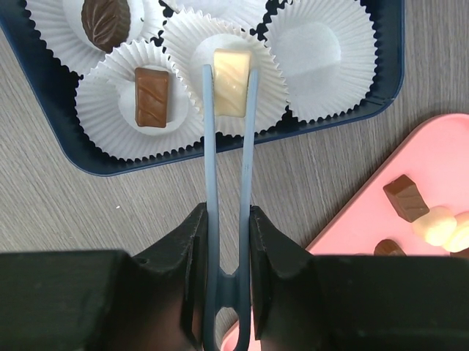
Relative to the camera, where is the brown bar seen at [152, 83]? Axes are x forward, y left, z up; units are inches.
(6.9, 2.0, 2.2)
